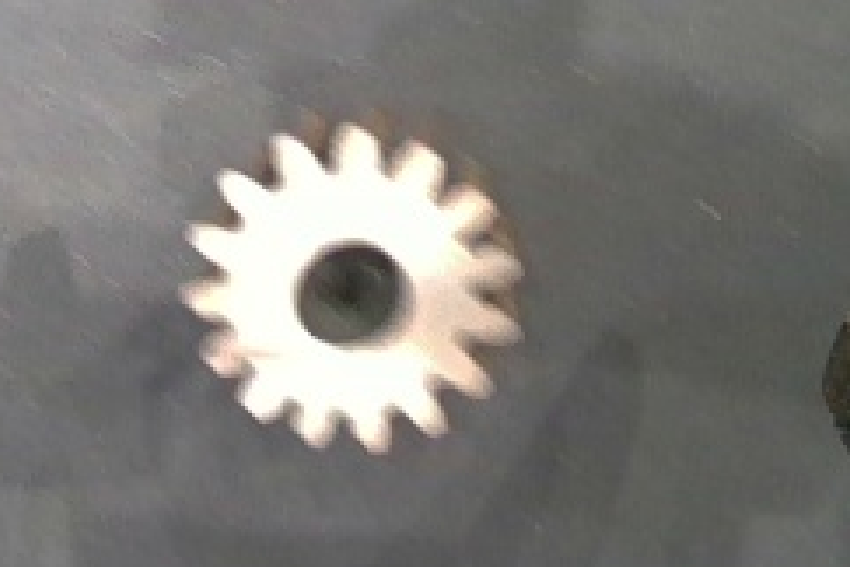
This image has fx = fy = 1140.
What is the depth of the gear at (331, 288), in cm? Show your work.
Actual size: about 4.2 cm
Edge pixels: (187, 288), (508, 288)
Size in pixels = 508 - 187 = 321 px
Depth = focal length * actual size / size in pixels = 1140 * 4.2 / 321 = 14.9 cm
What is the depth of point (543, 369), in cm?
17.2
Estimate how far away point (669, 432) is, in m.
0.17
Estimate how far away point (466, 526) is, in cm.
18.4
